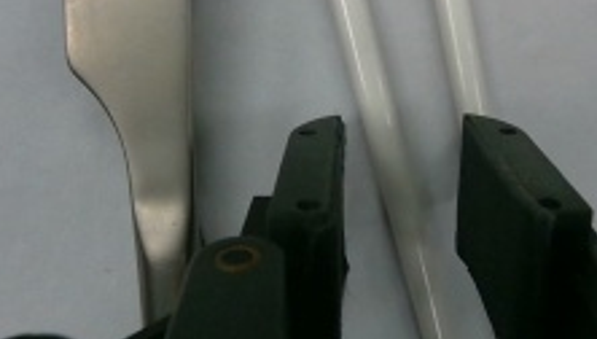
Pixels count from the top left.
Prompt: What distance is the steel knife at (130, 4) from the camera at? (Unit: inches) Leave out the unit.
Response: 3.8

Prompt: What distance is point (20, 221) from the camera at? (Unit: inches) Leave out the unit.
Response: 4.9

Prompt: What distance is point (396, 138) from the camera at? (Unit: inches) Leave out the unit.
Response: 4.5

